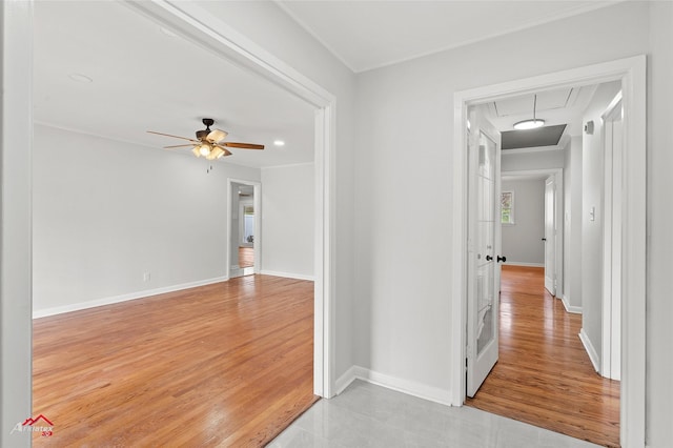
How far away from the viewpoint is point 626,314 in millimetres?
1812

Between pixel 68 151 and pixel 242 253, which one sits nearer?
pixel 68 151

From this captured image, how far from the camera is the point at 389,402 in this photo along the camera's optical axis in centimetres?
234

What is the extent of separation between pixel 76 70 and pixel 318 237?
2.53m

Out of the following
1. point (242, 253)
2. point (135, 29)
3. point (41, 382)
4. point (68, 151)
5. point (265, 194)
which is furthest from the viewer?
point (242, 253)

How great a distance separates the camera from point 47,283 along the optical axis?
14.3 ft

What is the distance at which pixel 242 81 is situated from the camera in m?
2.98

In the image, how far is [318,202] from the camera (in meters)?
2.40

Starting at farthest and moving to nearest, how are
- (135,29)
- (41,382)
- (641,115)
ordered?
(41,382), (135,29), (641,115)

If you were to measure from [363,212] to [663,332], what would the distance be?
1869 mm

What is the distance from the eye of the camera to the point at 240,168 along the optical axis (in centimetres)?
717

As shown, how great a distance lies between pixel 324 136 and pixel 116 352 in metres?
2.97

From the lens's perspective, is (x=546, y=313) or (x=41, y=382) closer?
(x=41, y=382)

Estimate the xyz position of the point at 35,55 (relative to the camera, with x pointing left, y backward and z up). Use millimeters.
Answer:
(2296, -2461, 1287)

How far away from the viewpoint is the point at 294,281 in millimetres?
6957

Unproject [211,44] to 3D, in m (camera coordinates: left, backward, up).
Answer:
(0.61, -1.58, 0.88)

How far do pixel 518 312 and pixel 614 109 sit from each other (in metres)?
3.05

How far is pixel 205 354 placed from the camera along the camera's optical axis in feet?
10.4

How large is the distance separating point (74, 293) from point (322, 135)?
4586mm

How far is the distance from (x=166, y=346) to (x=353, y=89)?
10.3 feet

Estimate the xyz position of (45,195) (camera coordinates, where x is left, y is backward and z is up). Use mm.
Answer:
(3901, -4332, 388)

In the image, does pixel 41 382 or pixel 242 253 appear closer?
pixel 41 382

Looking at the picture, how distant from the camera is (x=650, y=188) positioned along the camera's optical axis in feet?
5.67
